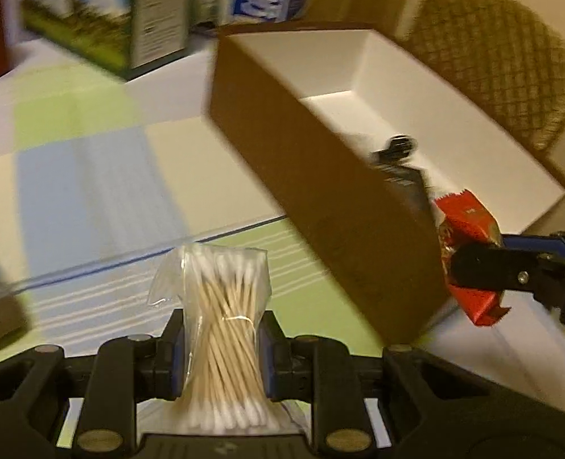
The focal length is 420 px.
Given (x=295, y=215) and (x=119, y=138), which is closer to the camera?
(x=295, y=215)

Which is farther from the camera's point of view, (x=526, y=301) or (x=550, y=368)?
(x=526, y=301)

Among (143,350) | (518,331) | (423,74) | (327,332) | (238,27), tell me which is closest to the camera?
(143,350)

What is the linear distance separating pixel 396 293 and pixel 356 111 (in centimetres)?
34.0

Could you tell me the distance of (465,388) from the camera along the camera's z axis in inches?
3.21

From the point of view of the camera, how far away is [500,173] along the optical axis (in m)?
0.45

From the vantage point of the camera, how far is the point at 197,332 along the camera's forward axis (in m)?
0.13

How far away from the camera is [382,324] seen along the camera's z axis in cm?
33.0

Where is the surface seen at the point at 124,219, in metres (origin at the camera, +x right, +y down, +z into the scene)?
(-0.139, -0.009, 0.360)

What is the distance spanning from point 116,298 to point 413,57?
447mm

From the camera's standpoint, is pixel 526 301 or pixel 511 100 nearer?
pixel 526 301

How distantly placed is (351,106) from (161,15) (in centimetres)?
28.6

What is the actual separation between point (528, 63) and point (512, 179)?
433 millimetres

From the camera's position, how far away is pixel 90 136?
1.374 feet

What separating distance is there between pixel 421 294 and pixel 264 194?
199 millimetres

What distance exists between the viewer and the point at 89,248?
33.0cm

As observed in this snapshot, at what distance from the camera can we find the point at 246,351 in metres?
0.13

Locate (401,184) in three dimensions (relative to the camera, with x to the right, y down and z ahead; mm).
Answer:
(118, -43, 408)

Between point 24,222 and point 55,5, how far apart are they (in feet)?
1.17

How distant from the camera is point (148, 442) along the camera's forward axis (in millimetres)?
60

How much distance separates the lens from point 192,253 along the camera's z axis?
149 millimetres

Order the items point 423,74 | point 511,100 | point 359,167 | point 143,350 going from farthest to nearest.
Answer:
1. point 511,100
2. point 423,74
3. point 359,167
4. point 143,350

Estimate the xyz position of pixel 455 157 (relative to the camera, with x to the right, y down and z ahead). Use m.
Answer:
(0.217, -0.087, 0.494)
